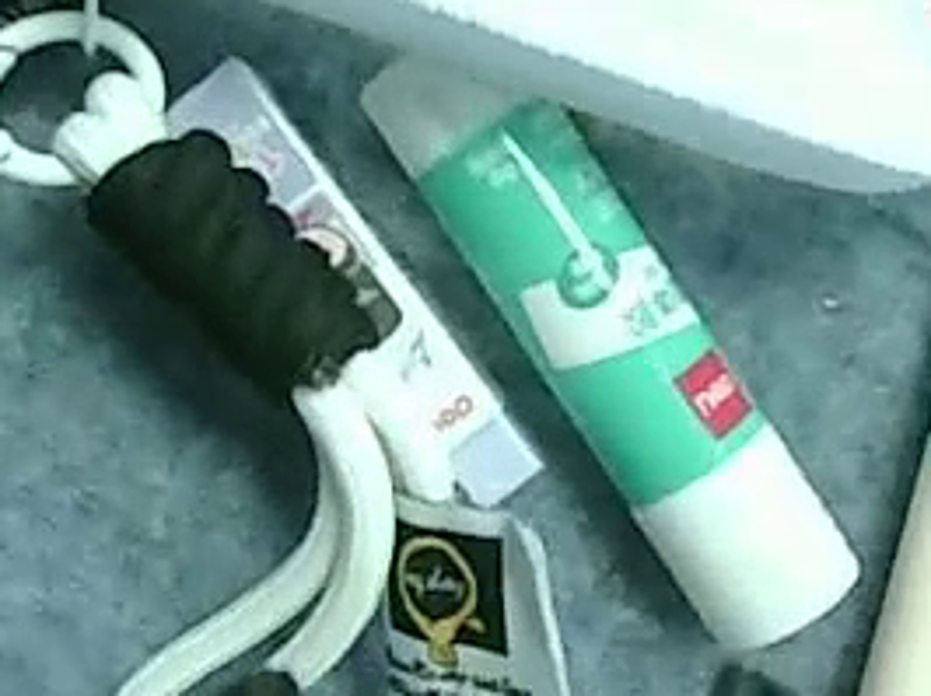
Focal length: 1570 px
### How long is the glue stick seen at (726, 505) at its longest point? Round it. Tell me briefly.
3 in or so.

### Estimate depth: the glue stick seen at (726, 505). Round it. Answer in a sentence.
It's roughly 7 in from the lens.

